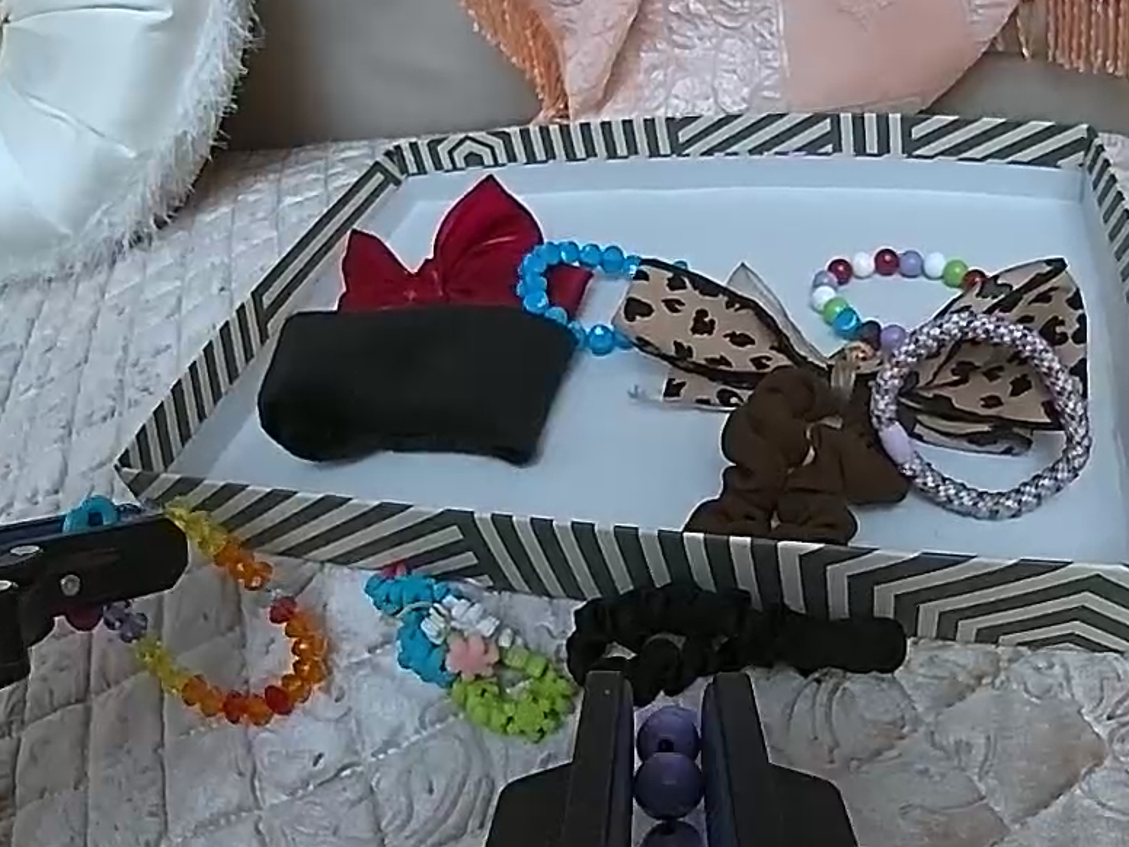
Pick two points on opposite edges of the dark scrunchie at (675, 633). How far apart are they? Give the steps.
Physical span: about 7.5 cm
Opposite edges: (567, 656), (864, 618)
Span in pixels = sqrt((864 - 567)^2 + (656 - 618)^2) = 299 px
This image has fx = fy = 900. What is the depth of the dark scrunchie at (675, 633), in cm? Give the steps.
Depth = focal length * physical span / span in pixels = 900 * 7.5 / 299 = 22.6 cm
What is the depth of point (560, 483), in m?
0.28
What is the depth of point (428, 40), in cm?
53.6
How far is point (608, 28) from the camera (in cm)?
44.2
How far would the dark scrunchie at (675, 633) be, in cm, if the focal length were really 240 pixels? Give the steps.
Depth = focal length * physical span / span in pixels = 240 * 7.5 / 299 = 6.0 cm
